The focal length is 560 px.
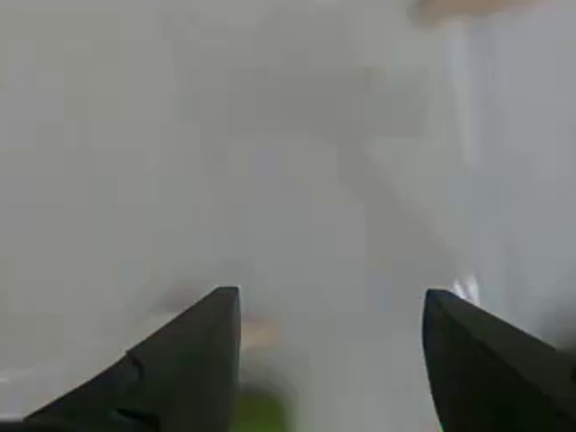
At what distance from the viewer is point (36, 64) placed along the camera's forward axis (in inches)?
10.28

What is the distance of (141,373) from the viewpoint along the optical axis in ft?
0.228

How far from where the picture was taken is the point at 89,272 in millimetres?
293

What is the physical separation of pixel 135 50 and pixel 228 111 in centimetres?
5.1

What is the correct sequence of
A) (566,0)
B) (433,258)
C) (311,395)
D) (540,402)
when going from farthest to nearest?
(311,395) → (433,258) → (566,0) → (540,402)

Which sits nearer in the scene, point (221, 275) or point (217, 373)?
point (217, 373)

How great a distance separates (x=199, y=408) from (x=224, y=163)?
0.205 meters

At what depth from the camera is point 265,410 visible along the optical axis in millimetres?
294

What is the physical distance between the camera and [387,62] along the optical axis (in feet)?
0.825

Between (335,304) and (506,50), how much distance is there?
14.7cm

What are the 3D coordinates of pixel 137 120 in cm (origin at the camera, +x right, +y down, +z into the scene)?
(-7.2, -4.6, 26.7)

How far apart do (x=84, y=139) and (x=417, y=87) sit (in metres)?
0.161

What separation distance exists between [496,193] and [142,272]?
0.182m

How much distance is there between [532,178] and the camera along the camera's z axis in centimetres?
26.3

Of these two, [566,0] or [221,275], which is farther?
[221,275]

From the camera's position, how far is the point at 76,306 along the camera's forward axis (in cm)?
30.0

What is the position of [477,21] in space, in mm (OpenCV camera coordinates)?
(84, -86, 244)

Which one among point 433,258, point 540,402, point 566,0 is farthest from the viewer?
point 433,258

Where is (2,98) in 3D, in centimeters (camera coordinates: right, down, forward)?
(-13.9, -5.7, 26.7)

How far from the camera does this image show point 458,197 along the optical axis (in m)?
0.269

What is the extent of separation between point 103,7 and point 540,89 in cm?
20.2

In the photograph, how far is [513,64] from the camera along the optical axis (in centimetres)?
24.8

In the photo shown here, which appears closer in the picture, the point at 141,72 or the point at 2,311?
the point at 141,72
